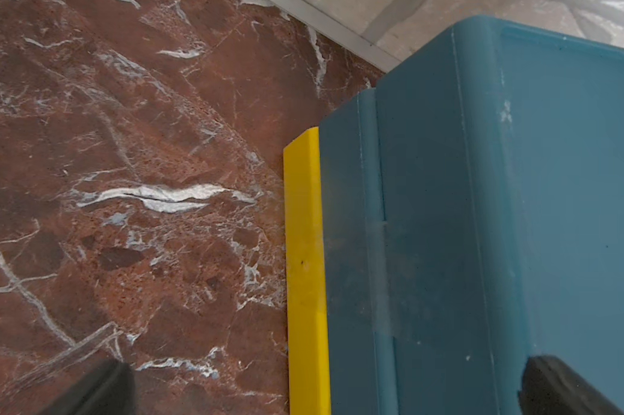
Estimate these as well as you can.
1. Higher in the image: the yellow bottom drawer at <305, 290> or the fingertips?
In the image, the yellow bottom drawer at <305, 290> appears higher than the fingertips.
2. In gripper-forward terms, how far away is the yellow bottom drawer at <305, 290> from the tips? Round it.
Around 14 centimeters forward.
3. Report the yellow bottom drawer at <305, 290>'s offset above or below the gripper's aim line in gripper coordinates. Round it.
Move 11 centimeters down.
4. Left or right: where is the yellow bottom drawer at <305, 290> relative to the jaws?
Looks like left.
